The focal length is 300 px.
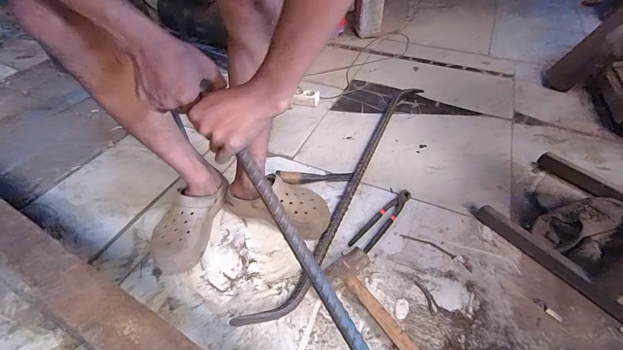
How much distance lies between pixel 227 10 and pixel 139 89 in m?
0.177

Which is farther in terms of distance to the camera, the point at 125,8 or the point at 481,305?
the point at 481,305

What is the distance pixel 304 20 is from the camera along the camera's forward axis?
0.302 meters

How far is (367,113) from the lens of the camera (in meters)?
1.084

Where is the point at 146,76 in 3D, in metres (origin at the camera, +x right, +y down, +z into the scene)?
(-0.202, -0.121, 0.365)

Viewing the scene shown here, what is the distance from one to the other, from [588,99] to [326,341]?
4.462 ft

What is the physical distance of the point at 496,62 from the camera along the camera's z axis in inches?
52.37

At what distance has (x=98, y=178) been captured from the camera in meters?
0.899

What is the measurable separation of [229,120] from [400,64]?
120.4 centimetres

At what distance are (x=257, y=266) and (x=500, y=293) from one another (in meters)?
0.521

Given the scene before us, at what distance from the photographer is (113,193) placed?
2.770 ft

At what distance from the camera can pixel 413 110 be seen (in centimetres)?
109.3

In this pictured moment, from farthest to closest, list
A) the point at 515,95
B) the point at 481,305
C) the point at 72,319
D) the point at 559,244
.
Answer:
the point at 515,95
the point at 559,244
the point at 481,305
the point at 72,319

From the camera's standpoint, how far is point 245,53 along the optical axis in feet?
1.661

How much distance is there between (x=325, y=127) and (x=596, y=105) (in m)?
1.039

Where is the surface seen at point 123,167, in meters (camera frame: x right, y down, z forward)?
(-0.575, -0.025, 0.917)

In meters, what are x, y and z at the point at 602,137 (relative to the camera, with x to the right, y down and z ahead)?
(0.958, -0.123, 0.984)

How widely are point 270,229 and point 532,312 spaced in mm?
582

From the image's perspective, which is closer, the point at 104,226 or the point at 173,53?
the point at 173,53

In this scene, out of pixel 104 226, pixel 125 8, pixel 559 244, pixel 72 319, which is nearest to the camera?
pixel 125 8

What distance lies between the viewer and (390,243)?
717 millimetres

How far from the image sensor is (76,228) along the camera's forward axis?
29.94 inches

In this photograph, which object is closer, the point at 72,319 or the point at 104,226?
the point at 72,319
